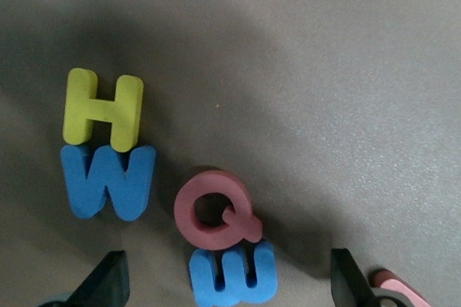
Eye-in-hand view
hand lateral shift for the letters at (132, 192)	left: 0.040 m
